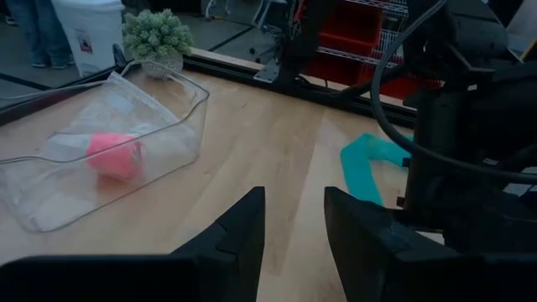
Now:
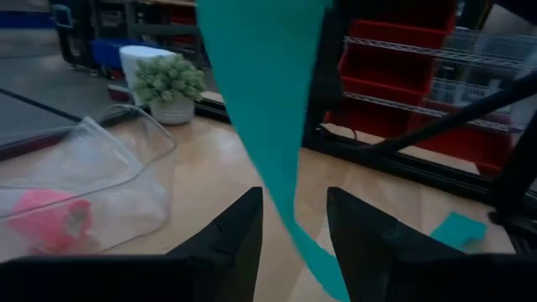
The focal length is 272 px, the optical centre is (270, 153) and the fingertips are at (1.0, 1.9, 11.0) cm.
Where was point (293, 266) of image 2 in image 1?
[295, 184]
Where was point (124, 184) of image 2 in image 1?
[169, 127]
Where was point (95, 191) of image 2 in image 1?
[147, 134]
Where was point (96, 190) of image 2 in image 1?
[148, 133]
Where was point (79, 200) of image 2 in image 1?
[137, 142]
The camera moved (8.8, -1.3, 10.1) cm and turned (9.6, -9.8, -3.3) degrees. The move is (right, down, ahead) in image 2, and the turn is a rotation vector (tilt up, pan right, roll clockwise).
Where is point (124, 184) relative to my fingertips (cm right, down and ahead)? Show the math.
Same point in image 1: (169, 127)
Lens distortion: small
With the camera's turn undone = (169, 127) rotated by (-9.6, 9.8, 3.3) degrees = (220, 169)
Disparity in x = 220 − 124 = 96 px
Pixels from centre = 220 − 270 = -50 px
Depth = (focal length × move right − pixels from centre × move ahead) ÷ disparity = (272 × 8.8 − (-50) × 10.1) ÷ 96 = (2393.6 − (-505)) ÷ 96 = 2898.6 ÷ 96 = 30.2 cm
Right of the camera = (x − centre x) × depth ÷ focal length = (124 − 270) × 30.2 ÷ 272 = -16.2 cm
Down from the camera = (y − centre y) × depth ÷ focal length = (184 − 153) × 30.2 ÷ 272 = 3.4 cm
From the fingertips = (right, down, depth) − fingertips = (-16.2, 3.4, 30.2) − (1.0, 1.9, 11.0) = (-17.2, 1.5, 19.2) cm
Would the fingertips close on that exact spot? no
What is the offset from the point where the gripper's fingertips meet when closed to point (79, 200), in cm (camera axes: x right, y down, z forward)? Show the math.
Same point in image 1: (137, 142)
Lens distortion: small
With the camera's turn undone = (137, 142) rotated by (-9.6, 9.8, 3.3) degrees = (190, 181)
Disparity in x = 190 − 79 = 111 px
Pixels from centre = 190 − 270 = -80 px
Depth = (focal length × move right − pixels from centre × move ahead) ÷ disparity = (272 × 8.8 − (-80) × 10.1) ÷ 111 = (2393.6 − (-808)) ÷ 111 = 3201.6 ÷ 111 = 28.8 cm
Right of the camera ≈ -20.5 cm
Down from the camera ≈ 5.1 cm
From the fingertips = (right, down, depth) − fingertips = (-20.5, 5.1, 28.8) − (1.0, 1.9, 11.0) = (-21.5, 3.2, 17.8) cm
Would the fingertips close on that exact spot? no
